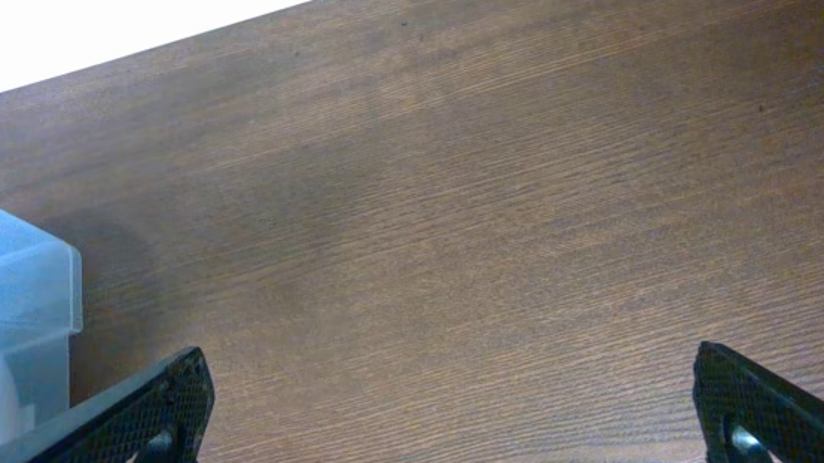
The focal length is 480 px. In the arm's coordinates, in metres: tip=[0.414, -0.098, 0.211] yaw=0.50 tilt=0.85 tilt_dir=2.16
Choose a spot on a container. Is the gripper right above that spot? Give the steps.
Container: at (23, 264)
Spot straight below the gripper: (476, 398)
Offset right in the picture: about -0.340 m
Offset up in the picture: about 0.091 m
Picture right, in the arm's axes = (cos(yaw), sin(yaw)) = (cos(0.50), sin(0.50)) = (0.878, 0.479)
Picture up, in the arm's axes = (-sin(yaw), cos(yaw)) = (-0.479, 0.878)
Move = offset right * picture right + offset up * picture up = -0.340 * (0.878, 0.479) + 0.091 * (-0.479, 0.878) = (-0.342, -0.083) m
Goal = tip + move = (0.414, -0.098) + (-0.342, -0.083) = (0.072, -0.181) m
Length of the move = sqrt((-0.342)^2 + (-0.083)^2) = 0.352 m
Lined up (within 0.02 m)? 0.352 >= 0.02, so no
